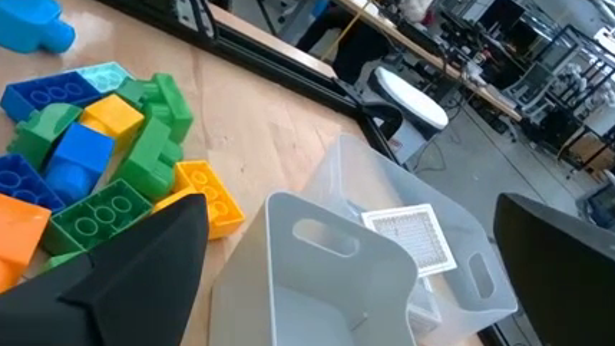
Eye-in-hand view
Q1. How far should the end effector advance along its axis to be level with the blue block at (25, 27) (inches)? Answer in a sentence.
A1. Ignoring sideways offset, the blue block at (25, 27) is ahead of the fingertips along the gripper's pointing direction by 11.0 in.

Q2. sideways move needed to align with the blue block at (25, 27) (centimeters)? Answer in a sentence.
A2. The sideways correction needed to align the end effector with the blue block at (25, 27) is 23.7 cm to the left.

